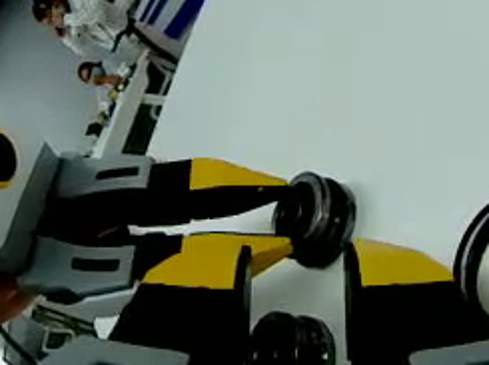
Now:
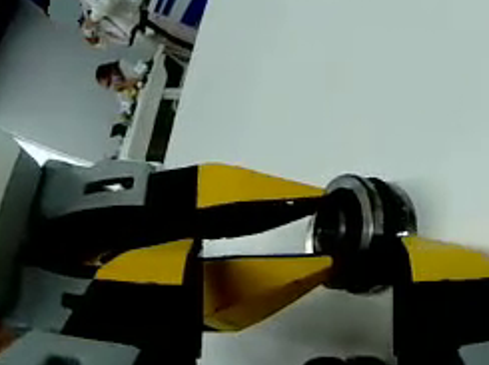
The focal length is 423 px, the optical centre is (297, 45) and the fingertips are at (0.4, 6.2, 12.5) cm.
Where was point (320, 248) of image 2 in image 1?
[280, 228]
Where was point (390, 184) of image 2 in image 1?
[340, 184]
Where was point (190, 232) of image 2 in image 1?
[183, 212]
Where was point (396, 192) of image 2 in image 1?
[343, 190]
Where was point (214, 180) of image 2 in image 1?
[203, 171]
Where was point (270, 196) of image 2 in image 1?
[245, 183]
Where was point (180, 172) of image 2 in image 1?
[178, 164]
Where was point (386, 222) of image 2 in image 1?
[331, 209]
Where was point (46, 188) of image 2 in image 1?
[62, 173]
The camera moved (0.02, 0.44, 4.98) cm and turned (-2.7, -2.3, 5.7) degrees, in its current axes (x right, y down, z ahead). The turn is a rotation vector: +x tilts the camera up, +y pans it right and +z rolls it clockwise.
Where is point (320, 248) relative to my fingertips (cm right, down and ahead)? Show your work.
Same point in image 1: (280, 228)
Lens distortion: large, but it has little effect on this depth
With the camera's turn undone = (280, 228) rotated by (2.7, 2.3, -5.7) degrees = (314, 205)
Parallax in y = 205 − 248 = -43 px
Pixels from centre = 205 − 45 = 160 px
Depth = (focal length × move down − pixels from centre × move ahead) / parallax = (423 × 0.44 − 160 × 4.98) / (-43) = (186.12 − 796.8) / (-43) = -610.68 / (-43) = 14.2 cm
Right of the camera ≈ 0.8 cm
Down from the camera ≈ 7.4 cm
From the fingertips = (right, down, depth) − fingertips = (0.8, 7.4, 14.2) − (0.4, 6.2, 12.5) = (0.4, 1.2, 1.7) cm
Would the fingertips close on that exact spot? no
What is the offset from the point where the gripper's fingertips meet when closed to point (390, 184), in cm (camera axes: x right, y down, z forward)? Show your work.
Same point in image 1: (340, 184)
Lens distortion: small
With the camera's turn undone = (340, 184) rotated by (2.7, 2.3, -5.7) degrees = (369, 157)
Parallax in y = 157 − 184 = -27 px
Pixels from centre = 157 − 45 = 112 px
Depth = (focal length × move down − pixels from centre × move ahead) / parallax = (423 × 0.44 − 112 × 4.98) / (-27) = (186.12 − 557.76) / (-27) = -371.64 / (-27) = 13.8 cm
Right of the camera ≈ 3.2 cm
Down from the camera ≈ 4.8 cm
From the fingertips = (right, down, depth) − fingertips = (3.2, 4.8, 13.8) − (0.4, 6.2, 12.5) = (2.8, -1.4, 1.3) cm
Would the fingertips close on that exact spot? maybe
